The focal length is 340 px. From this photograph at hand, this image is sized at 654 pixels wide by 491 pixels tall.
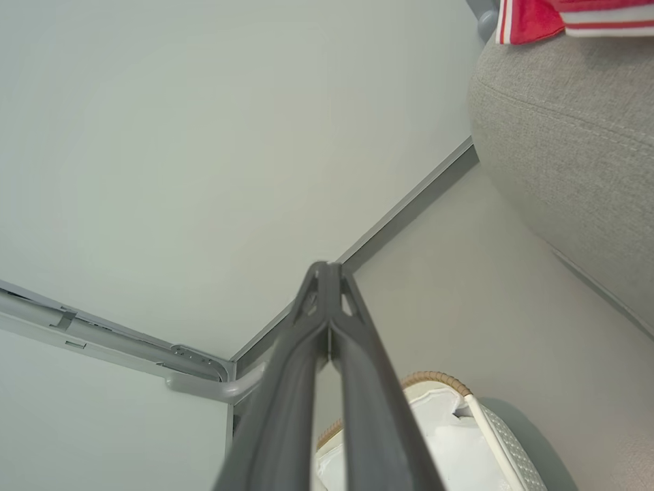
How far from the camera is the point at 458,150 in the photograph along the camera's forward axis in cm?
66.9

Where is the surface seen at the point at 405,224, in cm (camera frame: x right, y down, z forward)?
(18.3, -5.0, 79.0)

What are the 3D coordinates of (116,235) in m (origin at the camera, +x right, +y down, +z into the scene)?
(-0.415, -0.019, 0.641)

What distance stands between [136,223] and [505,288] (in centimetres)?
67.2

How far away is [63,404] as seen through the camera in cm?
56.7

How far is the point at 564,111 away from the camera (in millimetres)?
226

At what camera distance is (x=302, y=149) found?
61.1cm

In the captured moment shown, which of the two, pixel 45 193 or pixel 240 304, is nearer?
pixel 45 193

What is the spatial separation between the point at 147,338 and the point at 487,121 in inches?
33.71

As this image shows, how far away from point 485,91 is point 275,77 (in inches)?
13.60

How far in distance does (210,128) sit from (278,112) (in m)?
0.118

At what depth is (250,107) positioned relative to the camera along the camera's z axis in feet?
1.811

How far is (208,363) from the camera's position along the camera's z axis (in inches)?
35.27

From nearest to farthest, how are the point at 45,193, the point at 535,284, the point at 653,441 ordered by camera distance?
1. the point at 653,441
2. the point at 535,284
3. the point at 45,193

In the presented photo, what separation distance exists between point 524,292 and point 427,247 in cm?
22.1

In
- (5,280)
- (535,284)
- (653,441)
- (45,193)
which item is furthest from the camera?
(5,280)

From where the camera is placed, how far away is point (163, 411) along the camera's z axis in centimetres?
68.8

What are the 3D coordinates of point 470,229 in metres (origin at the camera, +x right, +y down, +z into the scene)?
(0.274, -0.030, 0.644)

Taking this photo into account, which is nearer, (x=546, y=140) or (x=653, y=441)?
(x=546, y=140)

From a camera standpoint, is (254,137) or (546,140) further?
(254,137)

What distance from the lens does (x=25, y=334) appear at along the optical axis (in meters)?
0.593

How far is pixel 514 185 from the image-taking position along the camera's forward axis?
32.6 cm

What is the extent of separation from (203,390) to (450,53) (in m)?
0.856
